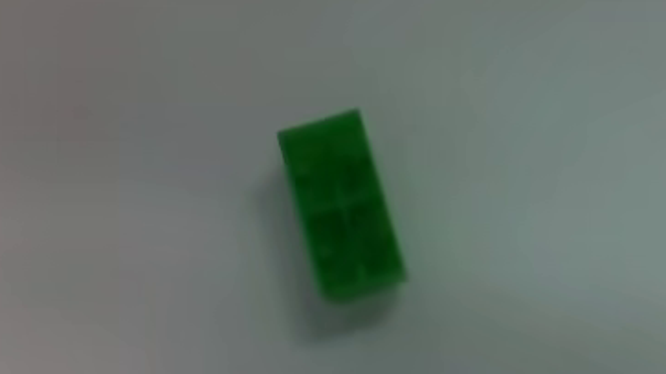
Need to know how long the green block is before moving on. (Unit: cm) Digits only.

3.3

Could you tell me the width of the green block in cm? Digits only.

1.5

